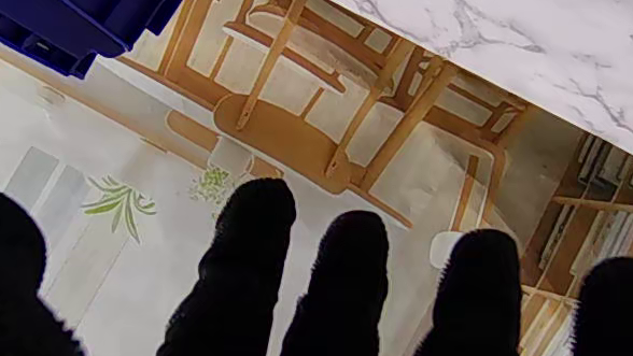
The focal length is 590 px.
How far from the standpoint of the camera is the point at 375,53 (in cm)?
67.2

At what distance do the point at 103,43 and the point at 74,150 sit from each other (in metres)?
0.431

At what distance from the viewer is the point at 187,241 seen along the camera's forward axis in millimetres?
651

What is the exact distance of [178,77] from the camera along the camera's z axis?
661 millimetres

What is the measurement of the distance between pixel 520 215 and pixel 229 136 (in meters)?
0.355

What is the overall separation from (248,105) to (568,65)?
0.396 m

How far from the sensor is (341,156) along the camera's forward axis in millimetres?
692

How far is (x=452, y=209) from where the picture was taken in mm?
712

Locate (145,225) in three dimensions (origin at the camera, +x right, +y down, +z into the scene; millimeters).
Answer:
(-190, 52, 645)

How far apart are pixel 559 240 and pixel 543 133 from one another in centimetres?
12.8

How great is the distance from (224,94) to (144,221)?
169 millimetres

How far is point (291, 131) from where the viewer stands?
0.684m

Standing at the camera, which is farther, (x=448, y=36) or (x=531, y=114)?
(x=531, y=114)

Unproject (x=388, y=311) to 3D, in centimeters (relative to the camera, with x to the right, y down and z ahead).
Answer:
(8.2, 15.5, 69.9)

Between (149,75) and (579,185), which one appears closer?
(149,75)

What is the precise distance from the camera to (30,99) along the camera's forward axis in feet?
2.079

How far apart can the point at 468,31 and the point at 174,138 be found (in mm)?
387

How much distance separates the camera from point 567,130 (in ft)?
2.388

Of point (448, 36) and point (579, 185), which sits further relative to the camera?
point (579, 185)

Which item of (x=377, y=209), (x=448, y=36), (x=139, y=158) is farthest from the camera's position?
(x=377, y=209)

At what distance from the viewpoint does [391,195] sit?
0.703m

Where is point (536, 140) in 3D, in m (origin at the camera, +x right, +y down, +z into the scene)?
(0.262, -0.046, 0.721)

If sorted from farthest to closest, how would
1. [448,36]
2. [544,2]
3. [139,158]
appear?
[139,158] > [448,36] > [544,2]
